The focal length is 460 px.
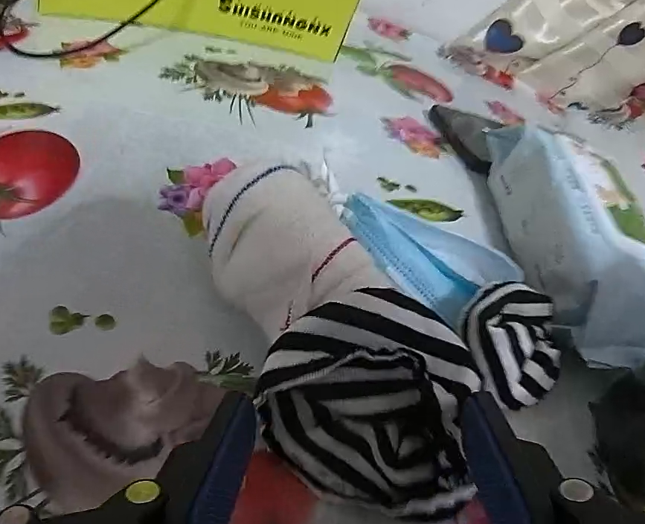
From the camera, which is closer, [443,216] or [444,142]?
[443,216]

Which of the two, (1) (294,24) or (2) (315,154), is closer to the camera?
(2) (315,154)

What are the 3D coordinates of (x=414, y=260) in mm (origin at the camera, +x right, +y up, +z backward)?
(38, 1, -187)

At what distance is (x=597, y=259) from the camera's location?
0.184 meters

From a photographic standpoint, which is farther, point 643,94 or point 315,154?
point 643,94

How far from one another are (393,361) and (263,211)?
2.64 inches

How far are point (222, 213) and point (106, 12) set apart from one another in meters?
0.281

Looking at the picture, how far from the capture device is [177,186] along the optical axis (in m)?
0.208

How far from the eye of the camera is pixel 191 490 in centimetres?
7.7

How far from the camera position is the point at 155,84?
26.3 centimetres

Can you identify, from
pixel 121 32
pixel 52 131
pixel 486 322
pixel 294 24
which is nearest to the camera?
pixel 486 322

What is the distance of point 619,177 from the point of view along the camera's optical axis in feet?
0.784

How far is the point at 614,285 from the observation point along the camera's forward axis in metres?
0.180

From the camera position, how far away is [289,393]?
12.8 cm

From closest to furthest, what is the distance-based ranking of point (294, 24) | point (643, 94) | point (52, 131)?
point (52, 131) < point (294, 24) < point (643, 94)

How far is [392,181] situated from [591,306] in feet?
0.447

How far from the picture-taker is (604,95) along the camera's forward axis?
521 millimetres

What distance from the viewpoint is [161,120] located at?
0.239 m

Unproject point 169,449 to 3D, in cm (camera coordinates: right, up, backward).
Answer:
(-4.9, -5.8, -13.0)

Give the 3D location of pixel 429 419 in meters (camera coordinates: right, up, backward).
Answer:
(0.030, -0.045, -0.122)

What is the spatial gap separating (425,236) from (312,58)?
0.239m

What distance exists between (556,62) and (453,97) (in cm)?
20.9

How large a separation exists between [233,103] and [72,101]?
0.100 metres
